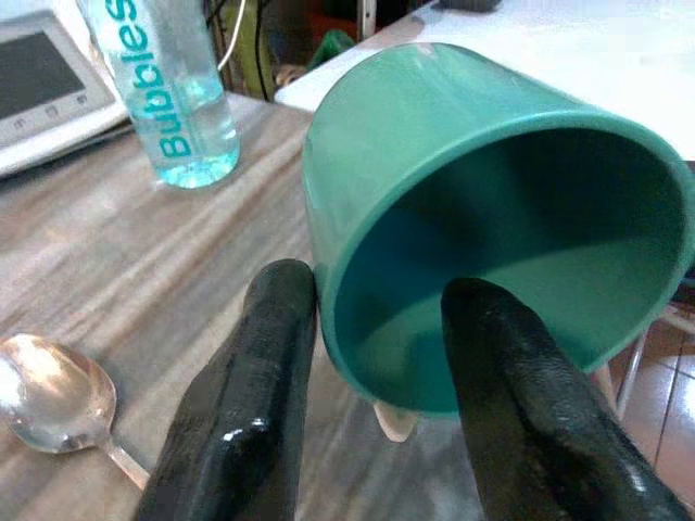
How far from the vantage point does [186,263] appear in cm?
27.3

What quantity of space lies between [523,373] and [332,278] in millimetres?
35

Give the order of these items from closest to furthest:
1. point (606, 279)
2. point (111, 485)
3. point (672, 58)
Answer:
point (606, 279)
point (111, 485)
point (672, 58)

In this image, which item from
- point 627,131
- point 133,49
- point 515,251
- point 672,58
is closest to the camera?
point 627,131

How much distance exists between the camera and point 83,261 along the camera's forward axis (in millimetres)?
283

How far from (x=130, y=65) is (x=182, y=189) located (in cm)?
9.5

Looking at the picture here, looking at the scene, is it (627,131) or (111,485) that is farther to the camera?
(111,485)

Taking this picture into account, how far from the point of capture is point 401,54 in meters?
0.12

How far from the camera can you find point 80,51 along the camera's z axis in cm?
36.6

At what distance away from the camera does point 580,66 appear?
1.440 feet

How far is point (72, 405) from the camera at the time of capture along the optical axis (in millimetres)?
188

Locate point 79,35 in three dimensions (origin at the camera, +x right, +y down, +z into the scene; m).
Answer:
(-0.226, -0.185, 0.367)

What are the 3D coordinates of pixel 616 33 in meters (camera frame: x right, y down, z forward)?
(0.303, -0.251, 0.492)

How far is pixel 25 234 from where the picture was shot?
308 millimetres

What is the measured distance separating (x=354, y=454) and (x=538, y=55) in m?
0.46

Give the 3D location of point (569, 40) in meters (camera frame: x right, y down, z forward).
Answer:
(0.248, -0.241, 0.488)

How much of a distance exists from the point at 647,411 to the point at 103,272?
0.99 metres

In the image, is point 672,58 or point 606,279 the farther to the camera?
point 672,58

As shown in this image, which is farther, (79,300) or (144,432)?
(79,300)

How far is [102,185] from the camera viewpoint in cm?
34.6

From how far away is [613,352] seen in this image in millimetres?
100

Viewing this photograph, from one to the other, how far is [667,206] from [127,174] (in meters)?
0.37

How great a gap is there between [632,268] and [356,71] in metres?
0.09
